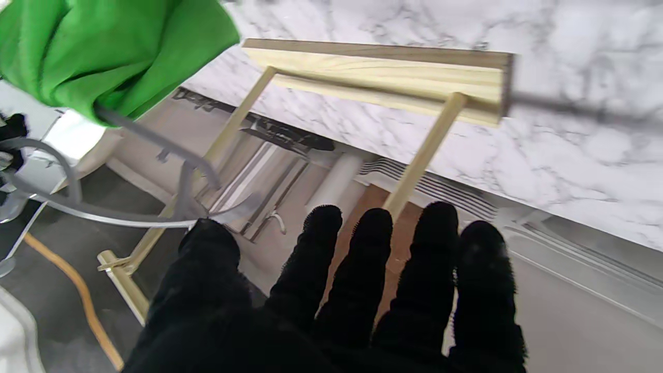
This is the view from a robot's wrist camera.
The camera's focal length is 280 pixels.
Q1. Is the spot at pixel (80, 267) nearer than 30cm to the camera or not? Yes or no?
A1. No.

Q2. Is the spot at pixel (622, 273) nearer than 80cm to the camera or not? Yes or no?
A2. Yes.

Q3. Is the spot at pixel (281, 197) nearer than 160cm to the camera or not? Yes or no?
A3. Yes.

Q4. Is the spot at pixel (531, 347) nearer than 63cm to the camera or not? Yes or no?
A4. Yes.

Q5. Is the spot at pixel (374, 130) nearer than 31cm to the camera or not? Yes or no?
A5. No.

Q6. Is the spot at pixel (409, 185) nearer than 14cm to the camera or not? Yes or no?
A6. No.

